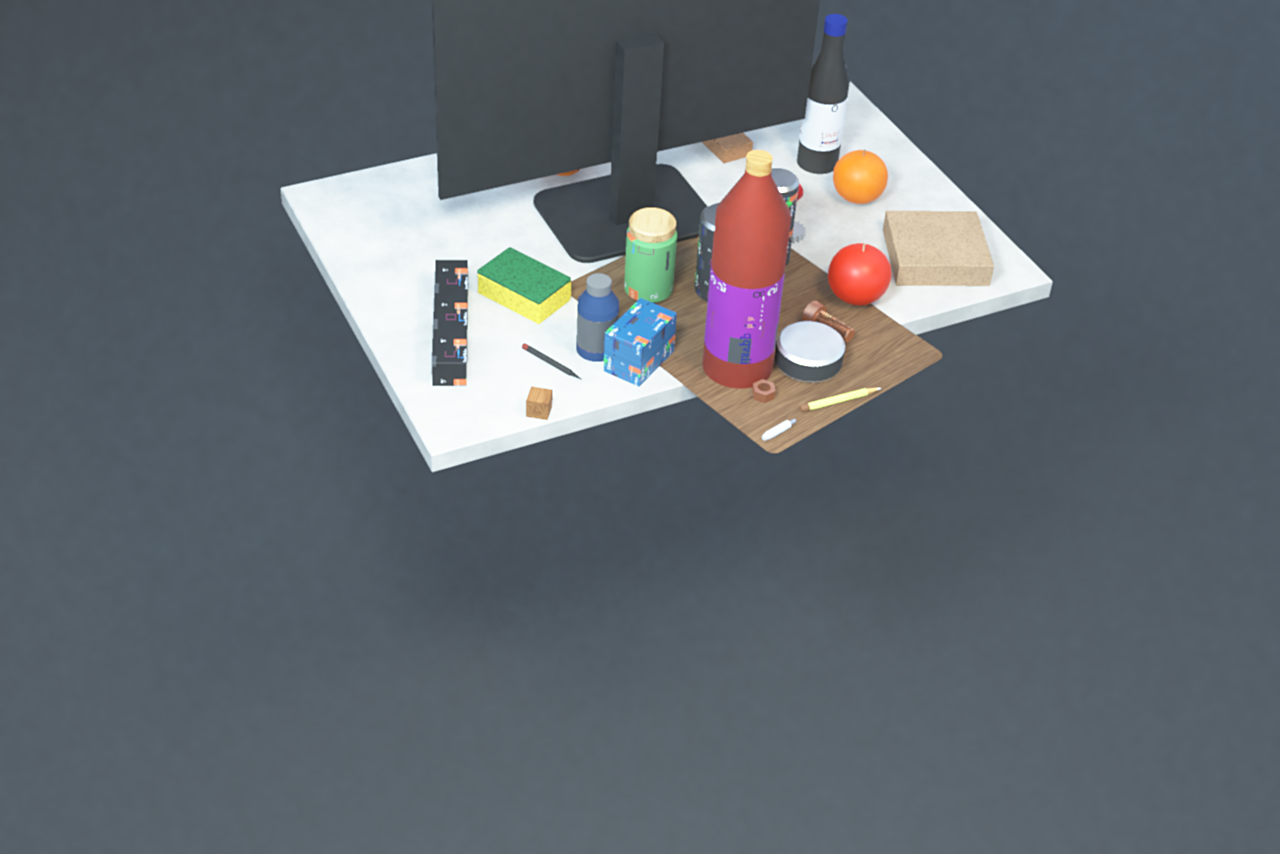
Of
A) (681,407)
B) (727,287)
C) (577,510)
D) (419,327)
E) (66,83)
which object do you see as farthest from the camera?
(66,83)

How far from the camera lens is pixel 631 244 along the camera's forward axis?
233.9cm

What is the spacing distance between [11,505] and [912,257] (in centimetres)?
155.2

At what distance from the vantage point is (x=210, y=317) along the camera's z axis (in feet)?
11.19

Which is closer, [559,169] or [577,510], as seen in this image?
[559,169]

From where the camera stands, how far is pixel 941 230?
248.3 centimetres

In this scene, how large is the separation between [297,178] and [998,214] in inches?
56.23

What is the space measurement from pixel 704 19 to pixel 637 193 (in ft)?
0.82

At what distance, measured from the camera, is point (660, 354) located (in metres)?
2.29

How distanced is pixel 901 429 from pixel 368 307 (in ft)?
4.03

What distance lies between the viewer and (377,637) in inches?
112.48

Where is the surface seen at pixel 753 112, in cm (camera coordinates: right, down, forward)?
(15.4, -42.7, 251.1)

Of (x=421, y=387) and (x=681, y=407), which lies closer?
(x=421, y=387)

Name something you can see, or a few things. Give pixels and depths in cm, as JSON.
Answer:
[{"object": "can", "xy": [809, 352], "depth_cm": 228.0}, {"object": "sponge", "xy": [524, 285], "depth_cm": 234.7}]

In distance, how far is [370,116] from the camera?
3930 mm

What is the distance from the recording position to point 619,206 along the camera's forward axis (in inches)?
97.61

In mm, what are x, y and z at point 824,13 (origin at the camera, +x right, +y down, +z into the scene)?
(433, -972, 4342)

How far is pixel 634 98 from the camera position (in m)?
2.37
